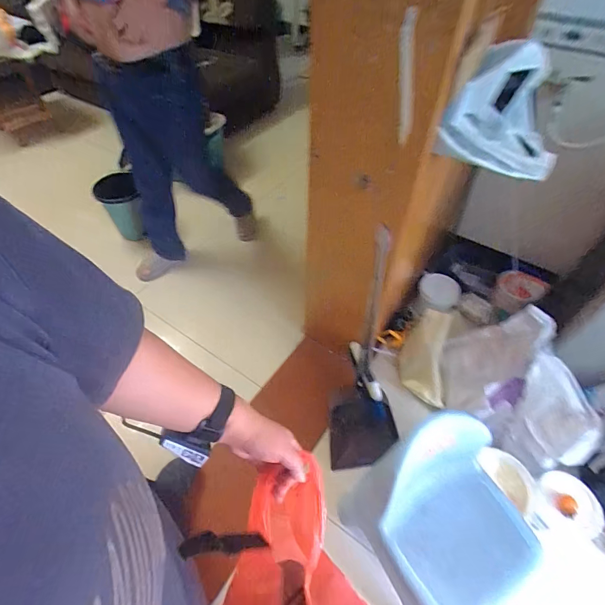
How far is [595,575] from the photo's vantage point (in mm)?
976

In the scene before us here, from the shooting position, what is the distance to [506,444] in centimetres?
112.2

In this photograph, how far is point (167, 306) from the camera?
1.597 meters

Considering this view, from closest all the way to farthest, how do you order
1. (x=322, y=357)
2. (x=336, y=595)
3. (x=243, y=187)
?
(x=336, y=595) < (x=322, y=357) < (x=243, y=187)

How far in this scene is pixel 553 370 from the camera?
1037 mm

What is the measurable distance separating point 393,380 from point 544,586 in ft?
2.376

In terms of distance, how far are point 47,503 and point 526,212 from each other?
5.677 feet

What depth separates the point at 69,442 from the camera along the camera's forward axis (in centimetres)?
18.1

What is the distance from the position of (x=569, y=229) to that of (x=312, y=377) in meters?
1.161

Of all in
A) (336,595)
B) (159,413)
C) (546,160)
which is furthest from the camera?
(546,160)

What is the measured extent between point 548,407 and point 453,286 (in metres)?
0.614

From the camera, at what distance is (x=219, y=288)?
1.651 m

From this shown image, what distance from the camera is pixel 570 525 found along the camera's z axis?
102.3cm

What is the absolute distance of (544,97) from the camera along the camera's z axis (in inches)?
47.31

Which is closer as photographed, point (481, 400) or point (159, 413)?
point (159, 413)

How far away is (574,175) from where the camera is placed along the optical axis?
1.297 metres

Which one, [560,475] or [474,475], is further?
[560,475]

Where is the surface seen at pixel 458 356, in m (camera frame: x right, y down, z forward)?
(0.582, 0.202, 1.345)

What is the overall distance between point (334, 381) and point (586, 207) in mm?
1146

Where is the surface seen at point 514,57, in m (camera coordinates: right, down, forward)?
(0.426, -0.493, 0.723)

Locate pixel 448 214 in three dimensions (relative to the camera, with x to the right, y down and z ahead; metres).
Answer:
(0.658, -0.396, 1.625)

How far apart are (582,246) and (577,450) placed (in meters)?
0.778

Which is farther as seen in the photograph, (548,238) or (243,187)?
(243,187)
